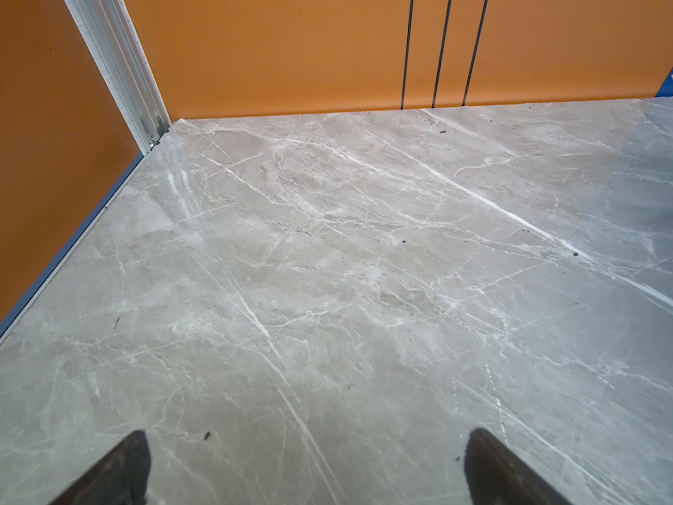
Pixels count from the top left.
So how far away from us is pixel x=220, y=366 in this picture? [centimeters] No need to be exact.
19 centimeters
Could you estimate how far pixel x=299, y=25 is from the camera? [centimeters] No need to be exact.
37 centimeters
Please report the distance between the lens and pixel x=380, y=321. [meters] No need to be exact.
0.21 meters
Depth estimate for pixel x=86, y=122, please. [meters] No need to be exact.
0.35 meters
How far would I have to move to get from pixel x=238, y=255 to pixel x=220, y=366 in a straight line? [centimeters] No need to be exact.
9 centimeters
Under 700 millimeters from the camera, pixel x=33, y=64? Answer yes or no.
Yes
